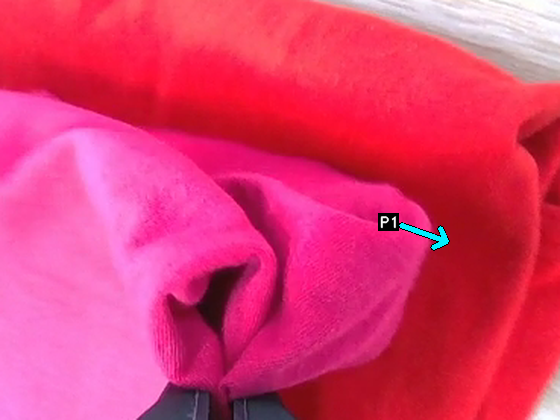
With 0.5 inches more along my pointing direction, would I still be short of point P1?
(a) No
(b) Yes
(b) Yes
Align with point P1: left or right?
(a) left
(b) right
(b) right
